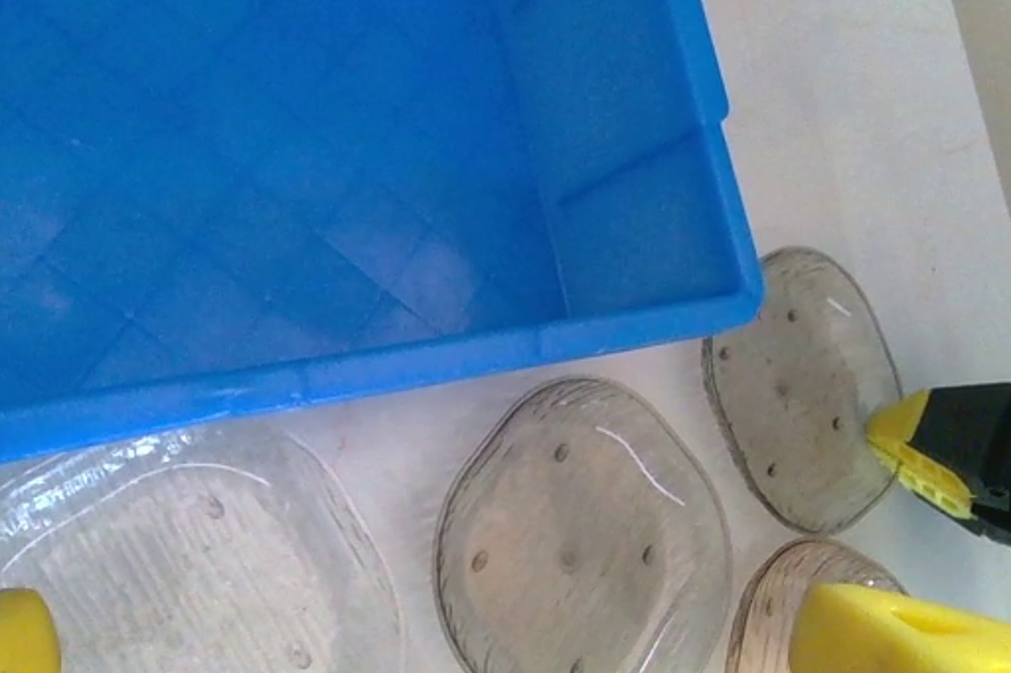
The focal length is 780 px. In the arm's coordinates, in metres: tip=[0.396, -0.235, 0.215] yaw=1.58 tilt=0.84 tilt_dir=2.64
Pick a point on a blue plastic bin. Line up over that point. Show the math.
Blue plastic bin: pixel (156, 147)
Spot straight below the gripper: (149, 574)
Offset right in the image ~ -0.009 m
Offset up in the image ~ 0.151 m
Image right, in the arm's axes = (cos(yaw), sin(yaw)) = (cos(1.58), sin(1.58)) = (-0.009, 1.000)
Image up, in the arm's axes = (-sin(yaw), cos(yaw)) = (-1.000, -0.009)
Move = offset right * image right + offset up * image up = -0.009 * (-0.009, 1.000) + 0.151 * (-1.000, -0.009) = (-0.151, -0.010) m
Target = tip + move = (0.396, -0.235) + (-0.151, -0.010) = (0.245, -0.245) m
Distance to move = sqrt((-0.151)**2 + (-0.010)**2) = 0.151 m
Lined up before moving (within 0.02 m)? 0.151 >= 0.02, so no
